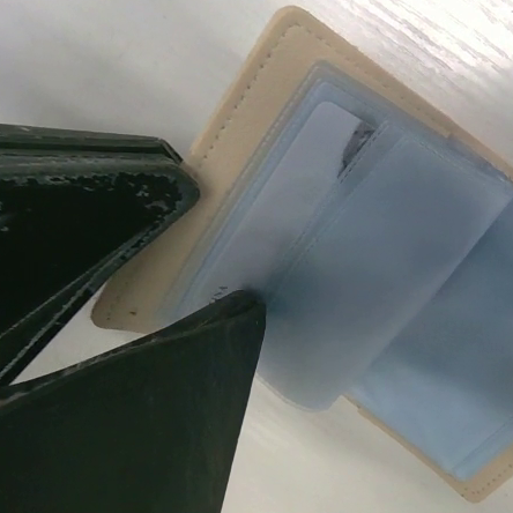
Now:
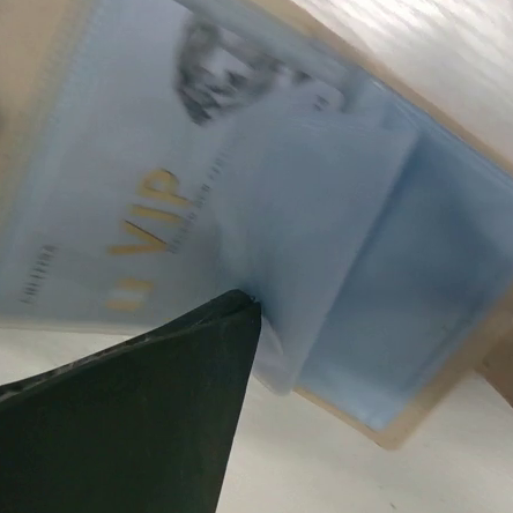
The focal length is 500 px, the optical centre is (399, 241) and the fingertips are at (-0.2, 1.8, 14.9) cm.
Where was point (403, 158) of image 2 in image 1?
[491, 215]
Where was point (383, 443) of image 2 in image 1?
[465, 494]
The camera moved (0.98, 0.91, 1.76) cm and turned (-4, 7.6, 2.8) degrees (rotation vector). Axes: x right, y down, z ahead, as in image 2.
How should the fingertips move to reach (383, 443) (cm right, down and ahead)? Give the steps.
Match in image 1: (465, 494)
Lens distortion: small
Corrected for the turn = (465, 494) rotated by (4, -7.6, -2.8) degrees = (408, 448)
Parallax in x = 408 - 383 = 25 px
Pixels from centre = 408 - 399 = 9 px
Depth = (focal length * move right - pixels from centre * move ahead) / parallax = (500 * 0.98 - 9 * 1.76) / 25 = (490 - 15.84) / 25 = 474.16 / 25 = 19.0 cm
Right of the camera = (x - centre x) * depth / focal length = (383 - 399) * 19.0 / 500 = -0.6 cm
Down from the camera = (y - centre y) * depth / focal length = (443 - 241) * 19.0 / 500 = 7.7 cm
From the fingertips = (right, down, depth) - fingertips = (-0.6, 7.7, 19.0) - (-0.2, 1.8, 14.9) = (-0.4, 5.9, 4.1) cm
Between the fingers? no
